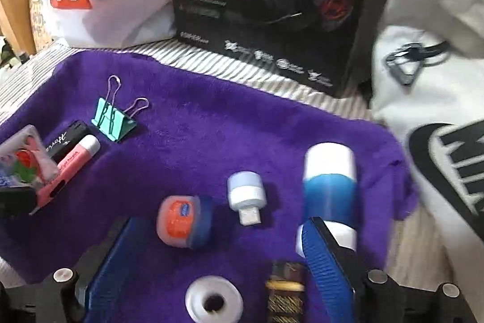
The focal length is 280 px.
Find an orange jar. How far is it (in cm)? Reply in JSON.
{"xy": [184, 220], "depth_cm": 16.5}
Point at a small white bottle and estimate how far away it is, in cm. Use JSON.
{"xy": [215, 301], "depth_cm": 12.8}
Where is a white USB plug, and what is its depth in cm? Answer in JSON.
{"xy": [246, 195], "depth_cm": 17.3}
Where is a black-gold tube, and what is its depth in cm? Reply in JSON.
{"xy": [280, 319], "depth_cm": 13.5}
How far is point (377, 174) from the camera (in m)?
0.17
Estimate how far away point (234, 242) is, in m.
0.17
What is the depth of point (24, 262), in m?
0.16
